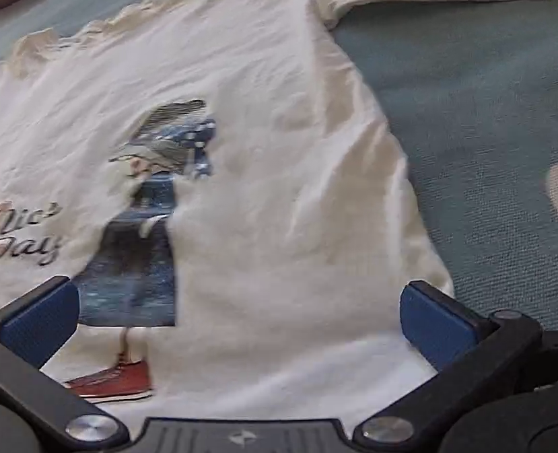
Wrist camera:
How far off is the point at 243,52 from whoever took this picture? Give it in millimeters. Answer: About 357 millimeters from the camera.
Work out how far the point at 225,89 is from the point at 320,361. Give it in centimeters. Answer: ~21.0 centimeters
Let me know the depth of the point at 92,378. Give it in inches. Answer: It's roughly 7.4 inches from the lens.
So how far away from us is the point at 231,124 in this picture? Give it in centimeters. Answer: Looks like 28.8 centimeters.
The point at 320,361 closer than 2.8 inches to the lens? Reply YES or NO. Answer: NO.
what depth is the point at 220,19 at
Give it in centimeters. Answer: I'd say 42.1 centimeters.
